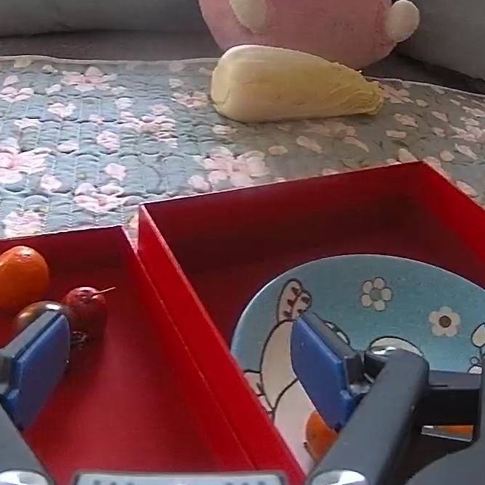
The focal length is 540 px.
Q1. If the camera rolled a full turn around its lens axis, which side of the image would the tangerine at (16, 277) be on, left or right?
A1. left

Q2. If the image is turned a quarter turn clockwise, does the red fruit at (88, 309) end up lower or higher than the cabbage?
A2. higher

Q3. Flicking between left and right images of a stereo camera here, which would appear to jump less: the cabbage or the tangerine at (16, 277)?
A3. the cabbage

Q4. Quick one: tapping the cabbage to move it nearer the red fruit at (88, 309). left or right side, as seen in the image?
A4. right

